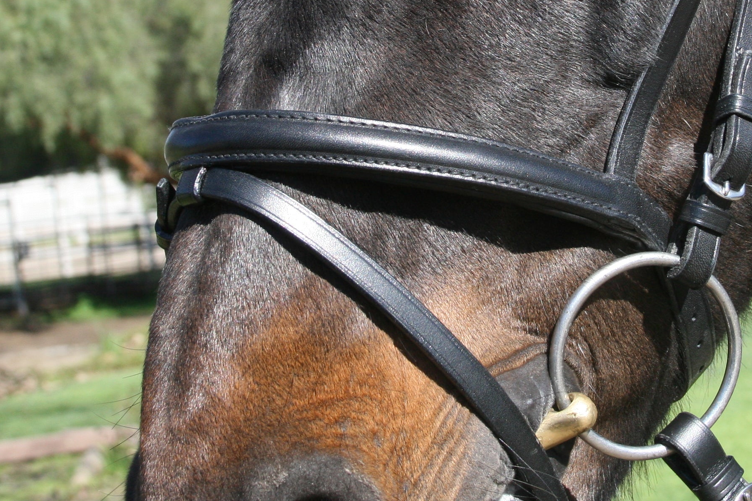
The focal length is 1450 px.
Q1. Width of the snaffle bit ring @ (576, 309) greater than 5.8 centimeters? Format: JSON
A1. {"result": true}

